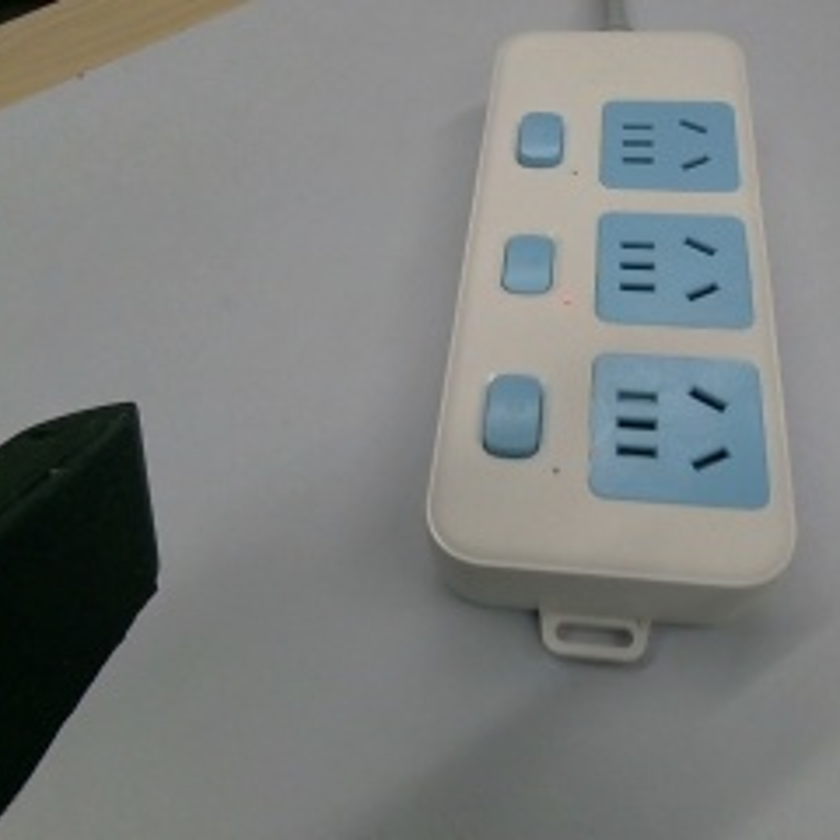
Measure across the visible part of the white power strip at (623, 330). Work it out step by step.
Actual size ≈ 7.0 cm
Edge pixels: (450, 348), (770, 315)
Apparent size = sqrt((770 - 450)^2 + (348 - 315)^2) = 322 px
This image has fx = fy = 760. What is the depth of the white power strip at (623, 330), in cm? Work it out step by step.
Distance from the camera = focal length * actual size / apparent size = 760 * 7.0 / 322 = 16.5 cm
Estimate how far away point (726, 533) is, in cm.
14.1
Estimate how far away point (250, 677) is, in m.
0.164
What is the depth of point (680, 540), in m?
0.141
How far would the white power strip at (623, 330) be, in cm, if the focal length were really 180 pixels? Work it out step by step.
Distance from the camera = focal length * actual size / apparent size = 180 * 7.0 / 322 = 3.9 cm
